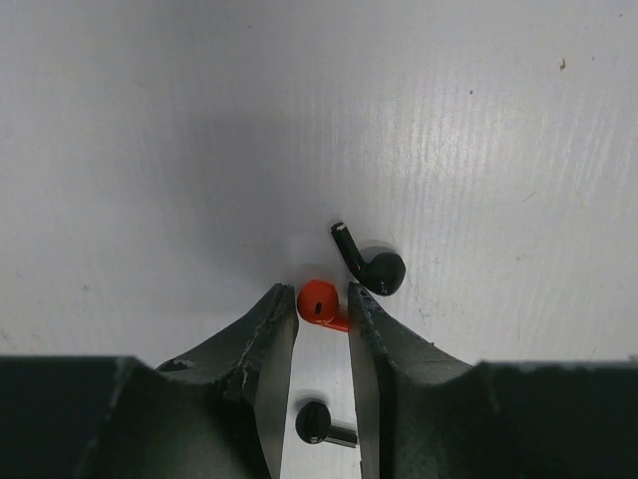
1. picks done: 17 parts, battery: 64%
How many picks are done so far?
17 parts
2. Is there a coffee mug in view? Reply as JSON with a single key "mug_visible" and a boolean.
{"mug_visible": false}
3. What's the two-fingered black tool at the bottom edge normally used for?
gripping and picking up objects
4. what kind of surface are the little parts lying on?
a plain, light grey flat surface
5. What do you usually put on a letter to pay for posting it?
a postage stamp
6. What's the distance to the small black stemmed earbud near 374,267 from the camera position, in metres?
0.141
